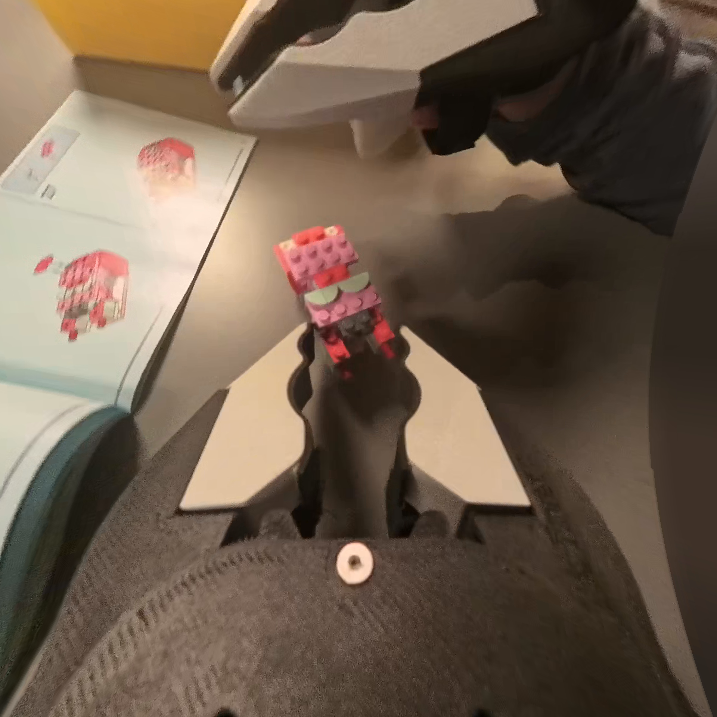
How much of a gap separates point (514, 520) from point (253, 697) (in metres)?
0.051

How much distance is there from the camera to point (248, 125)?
0.107 m

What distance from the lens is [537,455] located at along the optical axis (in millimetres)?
74

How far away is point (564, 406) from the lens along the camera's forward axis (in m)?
0.174

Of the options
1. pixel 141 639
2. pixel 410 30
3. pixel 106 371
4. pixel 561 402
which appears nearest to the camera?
pixel 141 639

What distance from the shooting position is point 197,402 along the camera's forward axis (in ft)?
0.488

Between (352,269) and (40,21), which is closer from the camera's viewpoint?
(352,269)

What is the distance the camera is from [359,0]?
0.107 metres

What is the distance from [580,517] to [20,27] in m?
0.426

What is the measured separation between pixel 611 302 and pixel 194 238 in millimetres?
271

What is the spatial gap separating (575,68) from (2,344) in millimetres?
297

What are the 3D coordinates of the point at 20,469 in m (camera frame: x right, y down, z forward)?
(-0.114, 0.037, 0.101)

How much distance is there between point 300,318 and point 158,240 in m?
0.095

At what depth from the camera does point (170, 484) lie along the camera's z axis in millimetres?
66

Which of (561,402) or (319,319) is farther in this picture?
(561,402)

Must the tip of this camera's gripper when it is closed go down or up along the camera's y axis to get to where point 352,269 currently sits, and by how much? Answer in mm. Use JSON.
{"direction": "up", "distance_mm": 40}

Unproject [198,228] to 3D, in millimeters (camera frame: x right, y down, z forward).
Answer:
(-96, -78, 180)

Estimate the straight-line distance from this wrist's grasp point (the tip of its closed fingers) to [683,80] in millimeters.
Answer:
212

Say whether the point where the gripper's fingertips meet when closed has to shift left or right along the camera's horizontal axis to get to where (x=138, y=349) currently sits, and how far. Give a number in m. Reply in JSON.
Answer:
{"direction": "left", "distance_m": 0.109}

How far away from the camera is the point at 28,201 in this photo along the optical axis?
17.1 cm

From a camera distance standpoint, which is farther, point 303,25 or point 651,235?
point 651,235

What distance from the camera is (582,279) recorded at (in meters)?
0.207

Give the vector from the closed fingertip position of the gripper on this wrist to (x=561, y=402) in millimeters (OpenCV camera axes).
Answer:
(117, 41, 22)

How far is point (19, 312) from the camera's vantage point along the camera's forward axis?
0.148 meters

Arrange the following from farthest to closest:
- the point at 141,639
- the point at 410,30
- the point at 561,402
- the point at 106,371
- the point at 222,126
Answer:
the point at 222,126, the point at 561,402, the point at 106,371, the point at 410,30, the point at 141,639

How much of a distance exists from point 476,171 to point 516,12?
0.480 feet

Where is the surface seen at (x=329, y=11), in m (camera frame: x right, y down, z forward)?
(-0.010, -0.118, 0.102)
